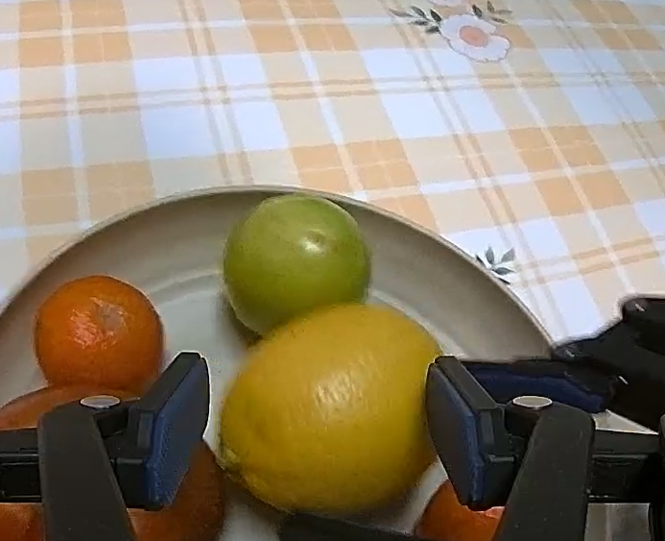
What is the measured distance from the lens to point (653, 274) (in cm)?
29.8

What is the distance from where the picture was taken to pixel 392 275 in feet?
0.809

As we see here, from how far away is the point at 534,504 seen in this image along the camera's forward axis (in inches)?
3.08

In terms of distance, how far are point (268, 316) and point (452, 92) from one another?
170 mm

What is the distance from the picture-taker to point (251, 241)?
209mm

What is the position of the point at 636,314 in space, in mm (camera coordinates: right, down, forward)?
(87, 14, 192)

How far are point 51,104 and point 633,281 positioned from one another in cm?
25.5

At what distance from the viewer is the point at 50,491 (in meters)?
0.081

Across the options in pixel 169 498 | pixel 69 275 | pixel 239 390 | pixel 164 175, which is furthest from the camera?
pixel 164 175

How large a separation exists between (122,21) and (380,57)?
122 millimetres

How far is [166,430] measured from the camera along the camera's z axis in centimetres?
11.1

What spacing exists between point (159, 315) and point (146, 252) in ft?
0.087

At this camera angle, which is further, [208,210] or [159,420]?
[208,210]

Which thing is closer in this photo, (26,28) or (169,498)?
(169,498)

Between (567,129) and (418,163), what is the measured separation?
9.0 centimetres

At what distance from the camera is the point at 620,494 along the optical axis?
3.89 inches

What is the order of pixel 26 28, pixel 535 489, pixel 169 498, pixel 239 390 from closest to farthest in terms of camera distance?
1. pixel 535 489
2. pixel 169 498
3. pixel 239 390
4. pixel 26 28

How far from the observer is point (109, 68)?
284mm

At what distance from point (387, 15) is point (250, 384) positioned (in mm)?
234

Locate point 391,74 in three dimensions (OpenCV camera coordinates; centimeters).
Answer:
(2.7, -9.0, 32.2)

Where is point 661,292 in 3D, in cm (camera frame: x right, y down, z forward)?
(14.5, 1.2, 29.4)

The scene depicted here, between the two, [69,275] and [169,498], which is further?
[69,275]

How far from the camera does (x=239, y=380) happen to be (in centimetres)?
18.4
